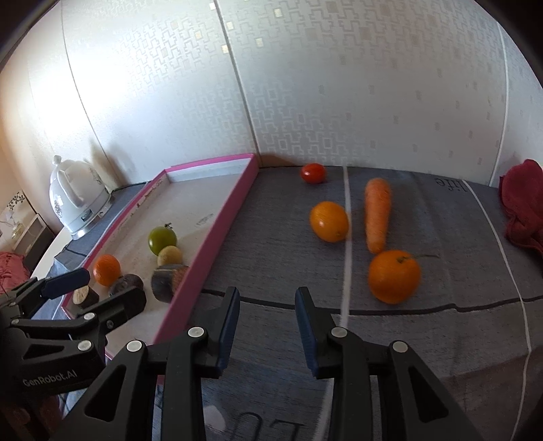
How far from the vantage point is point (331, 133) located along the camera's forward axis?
23.9cm

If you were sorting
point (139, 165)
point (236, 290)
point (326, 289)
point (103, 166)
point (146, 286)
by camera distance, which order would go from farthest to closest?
point (103, 166) → point (139, 165) → point (146, 286) → point (326, 289) → point (236, 290)

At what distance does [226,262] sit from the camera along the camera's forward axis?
19.3 cm

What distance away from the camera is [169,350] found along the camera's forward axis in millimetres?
64

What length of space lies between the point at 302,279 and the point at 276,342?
0.180ft

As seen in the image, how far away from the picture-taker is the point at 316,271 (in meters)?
0.167

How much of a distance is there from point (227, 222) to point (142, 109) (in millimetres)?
278

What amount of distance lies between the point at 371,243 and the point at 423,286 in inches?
2.27

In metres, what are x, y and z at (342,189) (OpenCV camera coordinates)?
(0.090, -0.056, 0.233)

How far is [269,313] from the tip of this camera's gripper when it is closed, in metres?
0.029

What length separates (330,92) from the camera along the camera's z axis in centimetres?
19.8

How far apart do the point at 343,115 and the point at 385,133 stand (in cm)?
5.8

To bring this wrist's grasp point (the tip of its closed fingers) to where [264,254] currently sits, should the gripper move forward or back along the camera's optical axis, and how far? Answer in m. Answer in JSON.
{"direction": "forward", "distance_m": 0.061}

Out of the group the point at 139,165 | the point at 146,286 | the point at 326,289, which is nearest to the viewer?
the point at 326,289

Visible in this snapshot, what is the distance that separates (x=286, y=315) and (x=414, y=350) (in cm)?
9.8

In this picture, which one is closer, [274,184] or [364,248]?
[364,248]

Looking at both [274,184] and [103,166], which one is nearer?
[274,184]

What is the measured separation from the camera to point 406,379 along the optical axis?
0.150 ft

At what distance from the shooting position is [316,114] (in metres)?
0.225

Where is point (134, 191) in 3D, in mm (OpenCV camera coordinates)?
(-298, -103, 393)

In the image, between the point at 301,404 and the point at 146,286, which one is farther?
the point at 146,286

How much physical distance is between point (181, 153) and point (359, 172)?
291mm

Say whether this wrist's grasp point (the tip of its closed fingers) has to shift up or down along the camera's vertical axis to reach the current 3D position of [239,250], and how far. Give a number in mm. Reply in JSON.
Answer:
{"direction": "up", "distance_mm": 24}

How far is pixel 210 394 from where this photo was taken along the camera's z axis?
110 mm

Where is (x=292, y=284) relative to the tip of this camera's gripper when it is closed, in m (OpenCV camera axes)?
(0.019, 0.001, 0.034)

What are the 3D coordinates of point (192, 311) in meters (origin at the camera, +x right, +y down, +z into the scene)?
(-0.063, 0.063, 0.162)

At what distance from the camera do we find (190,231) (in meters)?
0.239
